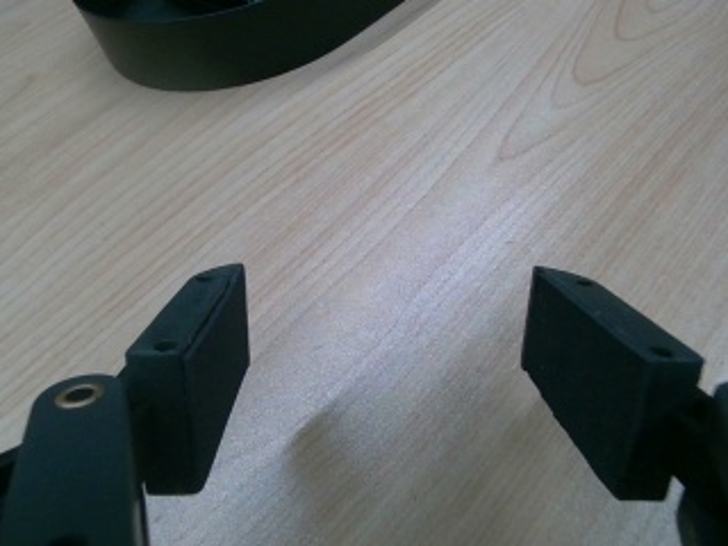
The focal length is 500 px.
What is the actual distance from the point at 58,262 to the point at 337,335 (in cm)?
10.2

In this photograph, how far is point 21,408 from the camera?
13.1 cm

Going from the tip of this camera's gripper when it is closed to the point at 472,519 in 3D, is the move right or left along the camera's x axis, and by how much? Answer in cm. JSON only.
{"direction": "right", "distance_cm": 1.8}

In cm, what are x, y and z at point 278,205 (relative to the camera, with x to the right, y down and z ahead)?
(-2.8, -2.2, 16.2)

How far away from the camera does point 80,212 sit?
17.4 centimetres

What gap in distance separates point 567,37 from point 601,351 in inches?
6.28

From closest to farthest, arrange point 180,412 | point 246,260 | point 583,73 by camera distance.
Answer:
point 180,412
point 246,260
point 583,73

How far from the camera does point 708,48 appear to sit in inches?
6.92

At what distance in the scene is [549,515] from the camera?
0.10 m

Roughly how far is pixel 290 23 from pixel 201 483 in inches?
6.95

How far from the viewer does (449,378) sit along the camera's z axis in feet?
0.40

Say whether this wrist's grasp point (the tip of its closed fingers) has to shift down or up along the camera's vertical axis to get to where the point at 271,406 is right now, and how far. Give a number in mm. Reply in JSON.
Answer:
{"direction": "down", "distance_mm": 26}

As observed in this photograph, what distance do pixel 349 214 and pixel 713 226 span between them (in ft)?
0.33

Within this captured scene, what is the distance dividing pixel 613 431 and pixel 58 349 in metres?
0.14

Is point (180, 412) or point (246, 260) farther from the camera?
point (246, 260)

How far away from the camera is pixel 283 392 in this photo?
0.12 m

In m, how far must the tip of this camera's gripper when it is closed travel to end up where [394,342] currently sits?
0.02

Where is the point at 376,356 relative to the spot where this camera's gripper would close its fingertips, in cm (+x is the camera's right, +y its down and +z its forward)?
(-0.1, 1.4, 1.3)

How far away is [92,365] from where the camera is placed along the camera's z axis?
136mm

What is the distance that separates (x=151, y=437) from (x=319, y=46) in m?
0.18

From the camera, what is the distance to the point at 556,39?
0.19 metres

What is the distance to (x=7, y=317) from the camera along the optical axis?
15.0 centimetres

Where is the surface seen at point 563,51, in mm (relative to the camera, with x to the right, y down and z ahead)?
(74, -83, 188)

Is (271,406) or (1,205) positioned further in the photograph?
(1,205)

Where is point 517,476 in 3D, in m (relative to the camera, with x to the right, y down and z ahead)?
(0.033, 0.044, 0.107)

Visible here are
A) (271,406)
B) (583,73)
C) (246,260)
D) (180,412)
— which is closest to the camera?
(180,412)

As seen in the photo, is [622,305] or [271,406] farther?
[271,406]
